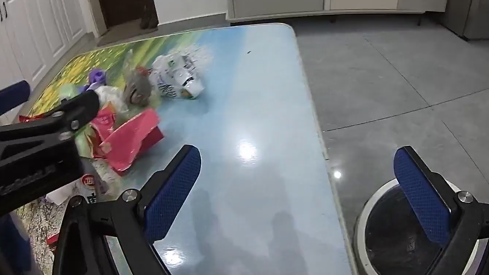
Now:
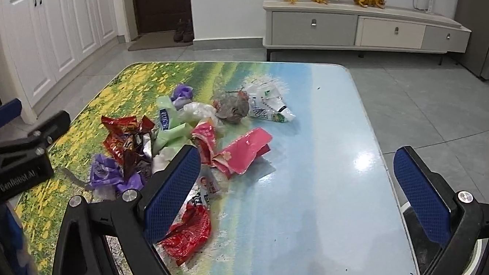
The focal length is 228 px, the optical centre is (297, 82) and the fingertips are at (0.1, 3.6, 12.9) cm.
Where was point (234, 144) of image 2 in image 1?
[116, 132]
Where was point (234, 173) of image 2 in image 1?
[117, 169]
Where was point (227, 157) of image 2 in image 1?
[107, 149]
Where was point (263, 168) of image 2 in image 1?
[158, 160]
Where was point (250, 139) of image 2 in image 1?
[136, 124]
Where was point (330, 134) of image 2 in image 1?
[252, 108]
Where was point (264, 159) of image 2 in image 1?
[161, 148]
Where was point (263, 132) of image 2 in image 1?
[152, 114]
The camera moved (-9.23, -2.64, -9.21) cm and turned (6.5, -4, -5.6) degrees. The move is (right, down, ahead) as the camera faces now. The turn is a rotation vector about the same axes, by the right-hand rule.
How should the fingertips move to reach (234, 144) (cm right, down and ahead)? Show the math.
Match in image 1: (116, 132)
Lens distortion: too large to triangulate
Depth by eye ≈ 27.6 cm
Right of the camera ≈ -8.0 cm
Down from the camera ≈ 8.0 cm
Offset = (right, down, depth) − fingertips = (-8.0, 8.0, 27.6) − (0.1, 3.6, 12.9) = (-8.1, 4.4, 14.7) cm
Would closing now pinch that exact spot? no
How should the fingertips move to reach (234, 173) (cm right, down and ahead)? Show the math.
Match in image 1: (117, 169)
Lens distortion: too large to triangulate
Depth by eye ≈ 27.1 cm
Right of the camera ≈ -8.2 cm
Down from the camera ≈ 11.9 cm
Offset = (right, down, depth) − fingertips = (-8.2, 11.9, 27.1) − (0.1, 3.6, 12.9) = (-8.3, 8.3, 14.2) cm
Would closing now pinch that exact spot? no
